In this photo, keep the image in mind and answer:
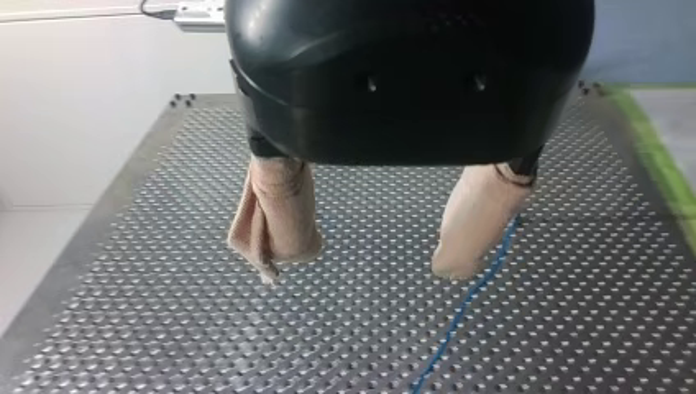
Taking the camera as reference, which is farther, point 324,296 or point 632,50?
point 632,50

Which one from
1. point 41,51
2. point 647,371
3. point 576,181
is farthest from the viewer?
point 41,51

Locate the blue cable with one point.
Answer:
(465, 304)

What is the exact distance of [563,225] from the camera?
2.073 ft

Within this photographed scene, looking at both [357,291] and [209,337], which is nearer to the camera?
[209,337]

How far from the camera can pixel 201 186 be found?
0.753 m

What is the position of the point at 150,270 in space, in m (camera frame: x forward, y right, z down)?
(0.620, -0.252, 0.071)

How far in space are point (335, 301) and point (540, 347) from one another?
218mm

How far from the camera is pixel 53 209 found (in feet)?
6.188

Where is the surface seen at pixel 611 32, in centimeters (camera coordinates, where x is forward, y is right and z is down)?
(106.0, 54.6, -38.2)

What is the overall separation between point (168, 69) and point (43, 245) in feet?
2.655

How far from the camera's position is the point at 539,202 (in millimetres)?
670

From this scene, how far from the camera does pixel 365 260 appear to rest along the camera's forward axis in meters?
0.607

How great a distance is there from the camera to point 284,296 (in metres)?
0.571

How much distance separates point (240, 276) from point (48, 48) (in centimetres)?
125.5

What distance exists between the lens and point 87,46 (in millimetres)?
1433

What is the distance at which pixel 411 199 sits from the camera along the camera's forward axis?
0.695 m

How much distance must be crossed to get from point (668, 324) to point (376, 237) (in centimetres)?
32.9
